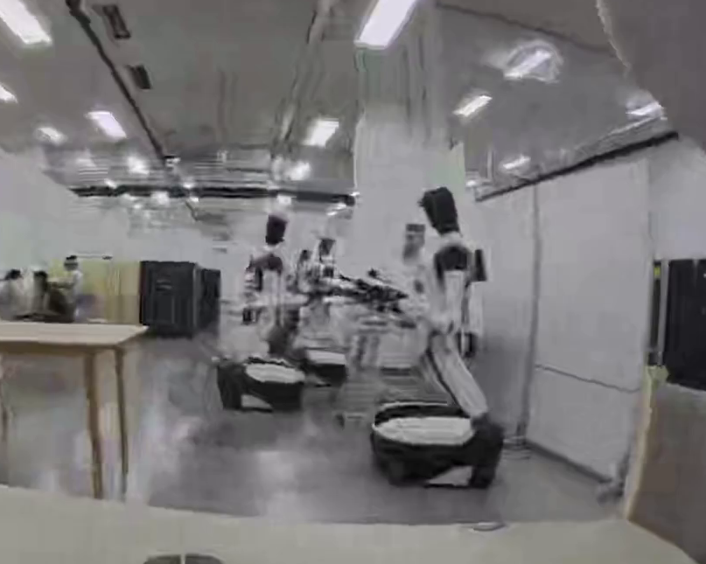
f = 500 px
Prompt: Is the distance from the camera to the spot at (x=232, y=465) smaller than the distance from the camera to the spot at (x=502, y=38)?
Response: Yes.

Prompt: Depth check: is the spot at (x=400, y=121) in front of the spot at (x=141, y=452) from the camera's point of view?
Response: No.

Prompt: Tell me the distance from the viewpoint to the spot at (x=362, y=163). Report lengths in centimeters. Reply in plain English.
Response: The spot at (x=362, y=163) sits 608 cm from the camera.

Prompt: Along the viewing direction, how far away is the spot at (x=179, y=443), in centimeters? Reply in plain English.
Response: The estimated depth of the spot at (x=179, y=443) from the camera is 279 cm.

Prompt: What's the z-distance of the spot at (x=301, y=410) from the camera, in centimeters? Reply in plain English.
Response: The distance from the camera to the spot at (x=301, y=410) is 391 cm.

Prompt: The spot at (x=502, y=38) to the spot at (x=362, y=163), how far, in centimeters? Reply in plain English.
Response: Taking depth into account, the spot at (x=502, y=38) and the spot at (x=362, y=163) are 337 cm apart.

